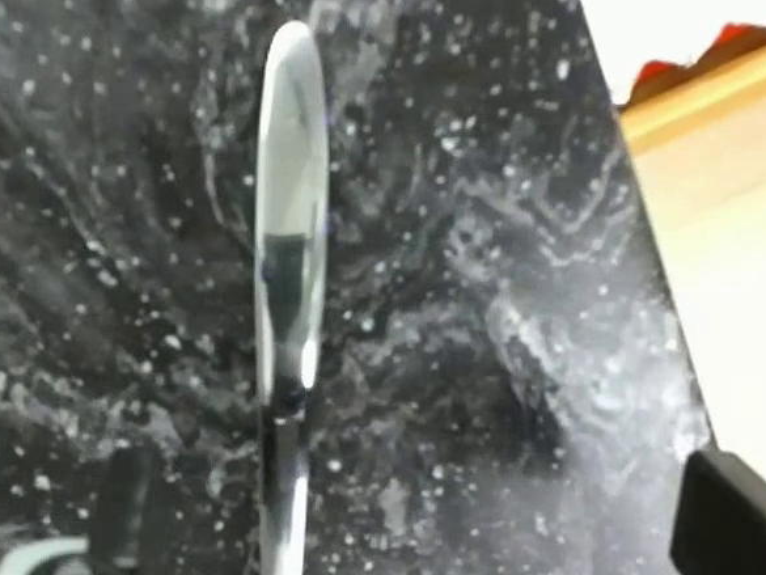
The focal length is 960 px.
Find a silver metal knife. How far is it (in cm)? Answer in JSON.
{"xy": [293, 148], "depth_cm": 16.4}
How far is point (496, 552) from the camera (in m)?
0.185
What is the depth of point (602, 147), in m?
0.171
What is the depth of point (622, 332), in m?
0.179
